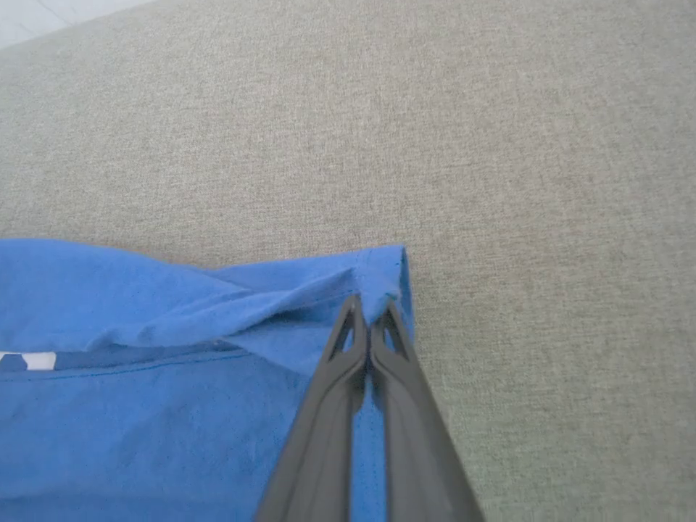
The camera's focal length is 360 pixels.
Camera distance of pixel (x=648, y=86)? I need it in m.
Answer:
0.171 m
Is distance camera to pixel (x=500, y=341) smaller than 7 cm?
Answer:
nope
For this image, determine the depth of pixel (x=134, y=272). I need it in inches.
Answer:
6.3 in
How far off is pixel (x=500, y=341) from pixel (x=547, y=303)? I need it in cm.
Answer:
2.5 cm
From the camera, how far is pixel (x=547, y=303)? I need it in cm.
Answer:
14.5 cm
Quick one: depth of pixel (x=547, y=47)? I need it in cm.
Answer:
19.4 cm
